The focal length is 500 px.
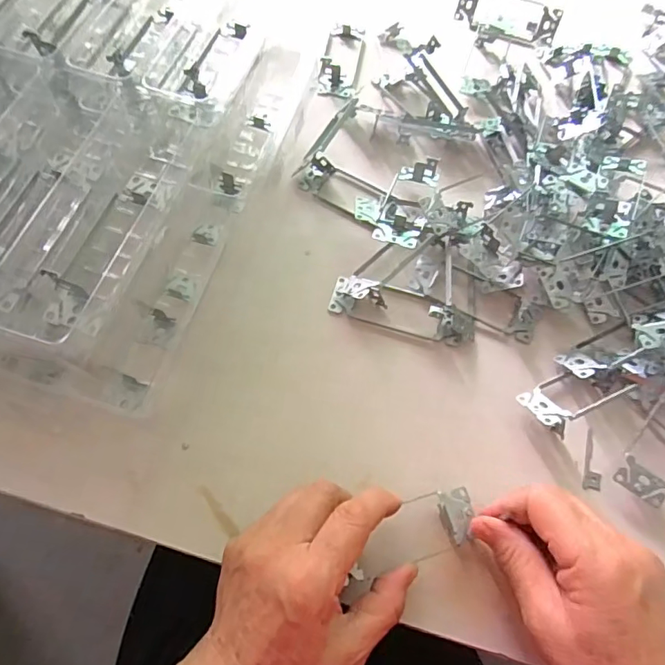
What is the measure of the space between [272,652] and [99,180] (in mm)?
283

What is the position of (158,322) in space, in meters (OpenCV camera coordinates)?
(-0.118, -0.007, 0.338)

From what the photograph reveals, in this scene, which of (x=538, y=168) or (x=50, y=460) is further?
(x=538, y=168)

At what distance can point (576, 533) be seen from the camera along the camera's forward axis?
10.29 inches

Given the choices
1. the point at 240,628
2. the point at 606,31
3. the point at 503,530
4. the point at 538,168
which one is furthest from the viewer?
the point at 606,31

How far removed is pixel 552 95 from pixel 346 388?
0.36 metres

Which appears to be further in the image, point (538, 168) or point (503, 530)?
point (538, 168)

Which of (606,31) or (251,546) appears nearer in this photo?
(251,546)

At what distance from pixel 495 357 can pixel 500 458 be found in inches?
3.02

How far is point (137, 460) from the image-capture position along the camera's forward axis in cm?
34.1

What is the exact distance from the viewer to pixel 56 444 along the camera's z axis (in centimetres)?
33.3

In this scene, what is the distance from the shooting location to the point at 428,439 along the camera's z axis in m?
0.36

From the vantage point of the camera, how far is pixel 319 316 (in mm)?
388

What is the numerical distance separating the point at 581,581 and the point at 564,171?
1.012 feet

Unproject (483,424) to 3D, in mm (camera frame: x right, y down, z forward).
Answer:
(110, 67, 364)

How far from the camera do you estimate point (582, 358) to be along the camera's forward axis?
37.1 cm

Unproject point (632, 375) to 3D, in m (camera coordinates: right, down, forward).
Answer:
(0.218, 0.031, 0.363)

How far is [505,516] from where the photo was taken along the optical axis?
30.1cm

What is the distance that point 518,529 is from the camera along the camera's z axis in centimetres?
29.5

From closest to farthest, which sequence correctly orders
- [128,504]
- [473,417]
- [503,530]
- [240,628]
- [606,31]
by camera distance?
[240,628], [503,530], [128,504], [473,417], [606,31]

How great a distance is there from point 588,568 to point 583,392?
15.6 cm

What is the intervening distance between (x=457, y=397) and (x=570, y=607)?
151mm

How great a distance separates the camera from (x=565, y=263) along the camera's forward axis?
0.38 metres
